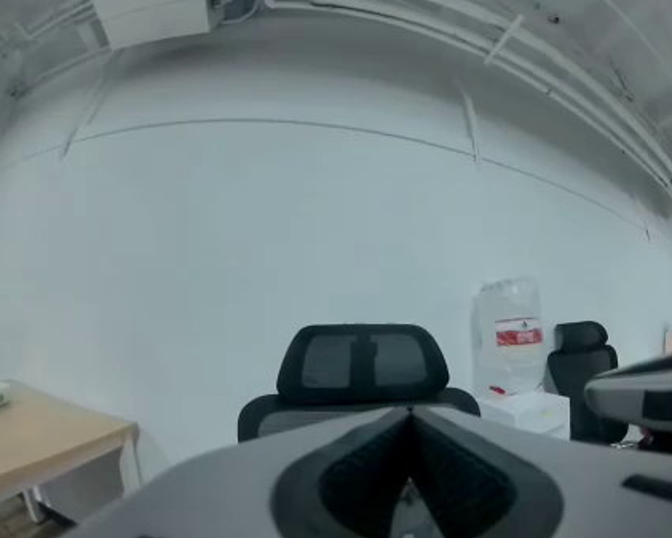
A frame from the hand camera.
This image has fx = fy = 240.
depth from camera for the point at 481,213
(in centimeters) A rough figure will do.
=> 104 centimeters.
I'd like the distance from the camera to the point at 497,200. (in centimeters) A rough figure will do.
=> 108 centimeters.
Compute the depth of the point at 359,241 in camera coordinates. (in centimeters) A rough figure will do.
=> 96 centimeters.
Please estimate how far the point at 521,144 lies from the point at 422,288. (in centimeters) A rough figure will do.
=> 135 centimeters.
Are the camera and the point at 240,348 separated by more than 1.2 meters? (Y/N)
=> N.
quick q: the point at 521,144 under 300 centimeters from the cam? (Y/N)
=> Y.
